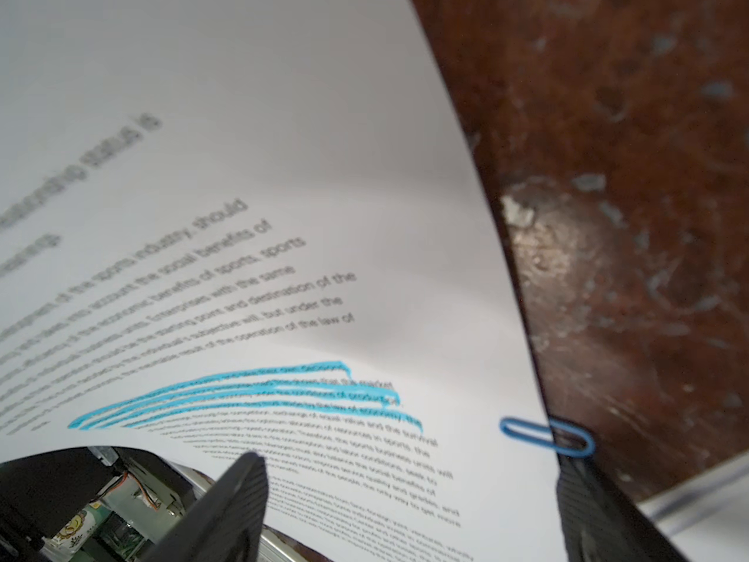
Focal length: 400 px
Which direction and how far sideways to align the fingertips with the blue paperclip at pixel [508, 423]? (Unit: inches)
Taken left-right from the claw, the blue paperclip at pixel [508, 423] is located 0.9 inches to the right.

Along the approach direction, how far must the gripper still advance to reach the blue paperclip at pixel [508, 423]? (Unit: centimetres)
The gripper's remaining advance to be level with the blue paperclip at pixel [508, 423] is 0.6 centimetres.

